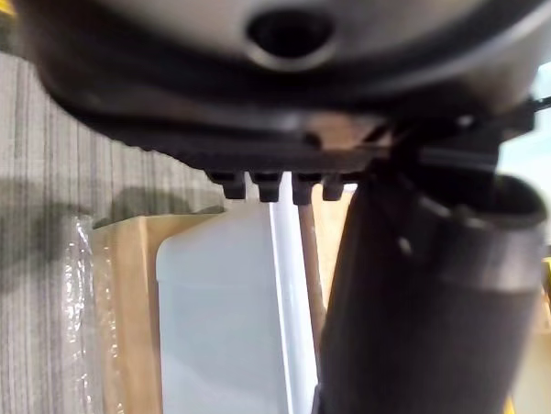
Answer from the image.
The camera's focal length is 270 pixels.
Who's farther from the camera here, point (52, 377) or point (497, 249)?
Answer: point (52, 377)
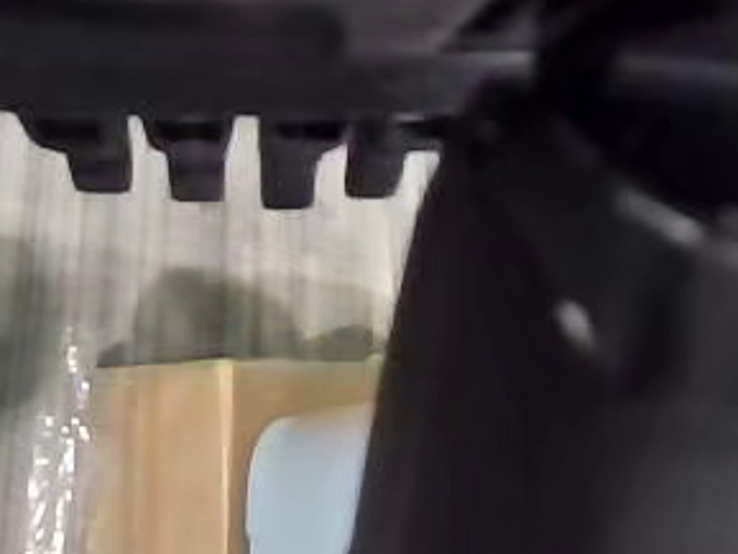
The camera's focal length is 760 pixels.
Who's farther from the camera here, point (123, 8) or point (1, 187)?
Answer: point (1, 187)
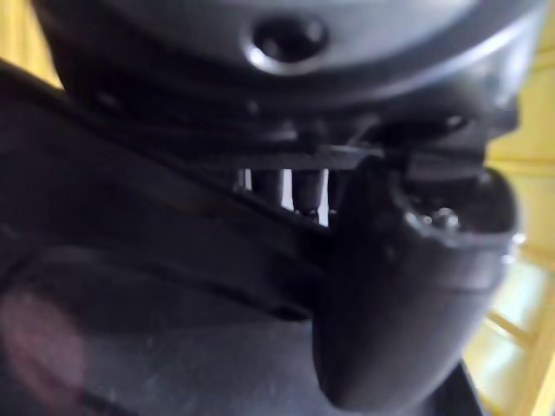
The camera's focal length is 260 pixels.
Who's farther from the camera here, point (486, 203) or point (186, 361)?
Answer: point (186, 361)
